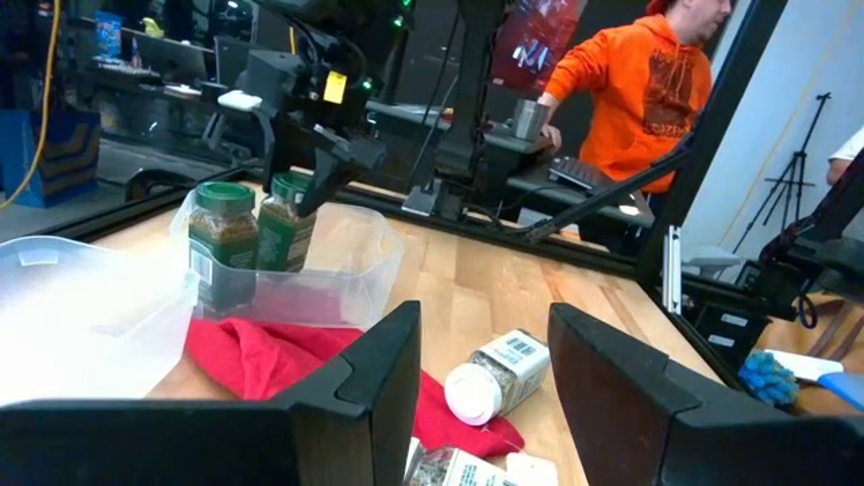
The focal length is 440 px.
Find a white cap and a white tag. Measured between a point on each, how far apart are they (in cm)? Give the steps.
White cap: pixel (473, 389), depth ~ 33.3 cm
White tag: pixel (523, 465), depth ~ 30.6 cm
Offset across the image ~ 5.6 cm
Depth offset = 33.3 - 30.6 = 2.7 cm
Total distance = sqrt(offset across the image**2 + depth offset**2) = sqrt(5.6**2 + 2.7**2) = 6.2 cm
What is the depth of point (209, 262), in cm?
35.5
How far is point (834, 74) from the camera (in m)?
2.772
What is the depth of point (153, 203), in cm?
55.4
